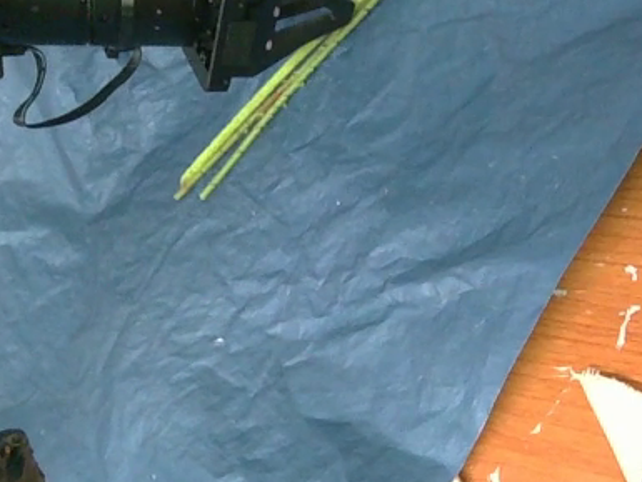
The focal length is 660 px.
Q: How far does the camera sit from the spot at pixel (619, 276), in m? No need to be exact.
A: It's 0.29 m away.
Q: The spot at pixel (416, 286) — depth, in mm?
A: Approximately 334 mm.
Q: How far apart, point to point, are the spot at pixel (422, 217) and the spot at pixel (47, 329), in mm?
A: ~329 mm
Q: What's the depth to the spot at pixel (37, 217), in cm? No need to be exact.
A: About 54 cm from the camera.
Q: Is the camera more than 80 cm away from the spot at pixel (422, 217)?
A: no
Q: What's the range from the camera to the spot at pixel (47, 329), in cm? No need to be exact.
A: The camera is 51 cm from the spot at pixel (47, 329).
